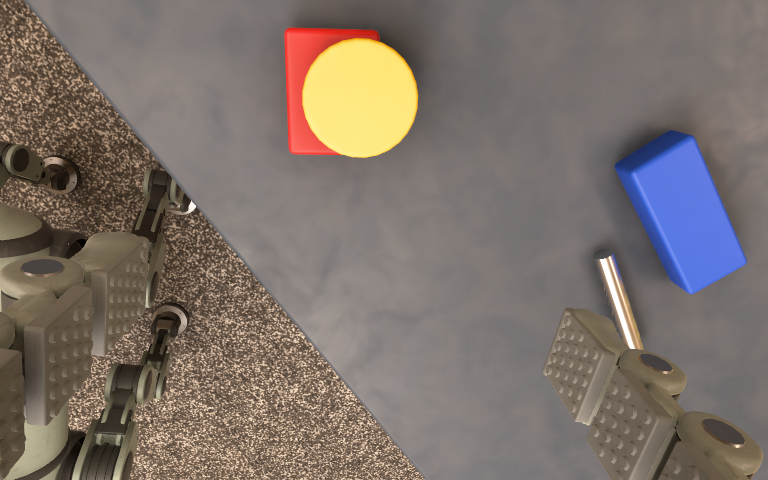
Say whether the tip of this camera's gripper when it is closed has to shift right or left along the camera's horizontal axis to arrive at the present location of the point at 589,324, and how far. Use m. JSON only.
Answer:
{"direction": "right", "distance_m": 0.063}

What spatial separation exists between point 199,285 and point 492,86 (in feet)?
3.814

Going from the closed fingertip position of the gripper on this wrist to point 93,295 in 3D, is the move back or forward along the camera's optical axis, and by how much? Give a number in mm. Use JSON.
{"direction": "back", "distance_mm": 32}

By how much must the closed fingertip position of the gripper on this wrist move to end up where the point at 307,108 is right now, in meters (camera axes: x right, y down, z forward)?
(-0.039, -0.098, 0.163)

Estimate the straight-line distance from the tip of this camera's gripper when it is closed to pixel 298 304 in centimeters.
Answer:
28.4

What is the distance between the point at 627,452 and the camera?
114 millimetres

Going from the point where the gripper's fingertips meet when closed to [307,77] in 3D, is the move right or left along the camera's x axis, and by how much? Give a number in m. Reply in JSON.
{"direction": "left", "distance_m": 0.038}

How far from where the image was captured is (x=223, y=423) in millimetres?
1521

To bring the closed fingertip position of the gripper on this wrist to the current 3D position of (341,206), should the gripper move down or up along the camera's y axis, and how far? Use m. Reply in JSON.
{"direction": "up", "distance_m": 0.045}

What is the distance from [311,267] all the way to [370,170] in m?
0.091

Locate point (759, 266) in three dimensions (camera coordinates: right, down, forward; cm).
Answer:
(31.4, 2.2, 43.6)

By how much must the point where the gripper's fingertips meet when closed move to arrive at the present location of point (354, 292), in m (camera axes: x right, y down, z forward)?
(-0.017, 0.023, 0.274)

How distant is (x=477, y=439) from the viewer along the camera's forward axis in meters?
0.483

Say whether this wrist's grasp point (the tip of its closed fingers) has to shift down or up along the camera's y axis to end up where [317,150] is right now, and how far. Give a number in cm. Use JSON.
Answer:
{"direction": "up", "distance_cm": 8.0}

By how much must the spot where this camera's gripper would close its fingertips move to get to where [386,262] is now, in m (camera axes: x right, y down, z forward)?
(0.009, -0.001, 0.267)

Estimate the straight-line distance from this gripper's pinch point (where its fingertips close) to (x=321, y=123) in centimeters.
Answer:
19.2

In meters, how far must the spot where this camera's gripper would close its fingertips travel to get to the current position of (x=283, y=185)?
0.257

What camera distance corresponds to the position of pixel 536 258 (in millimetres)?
421

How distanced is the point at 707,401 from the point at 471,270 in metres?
0.268

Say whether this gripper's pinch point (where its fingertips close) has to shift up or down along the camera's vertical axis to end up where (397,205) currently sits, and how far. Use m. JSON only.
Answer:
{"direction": "up", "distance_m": 0.046}
